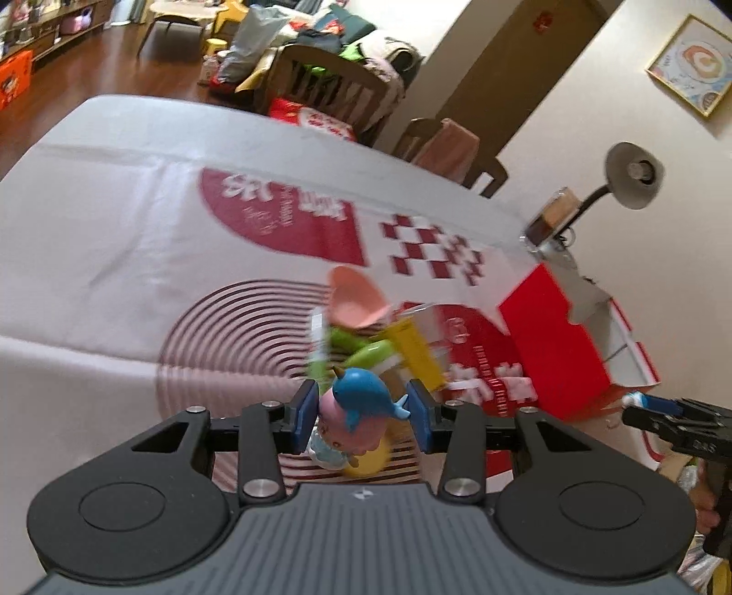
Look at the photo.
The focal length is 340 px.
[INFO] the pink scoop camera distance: 36 centimetres.
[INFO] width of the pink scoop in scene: 6 centimetres.
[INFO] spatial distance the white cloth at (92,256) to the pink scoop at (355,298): 27 centimetres.
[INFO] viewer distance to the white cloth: 24 centimetres.
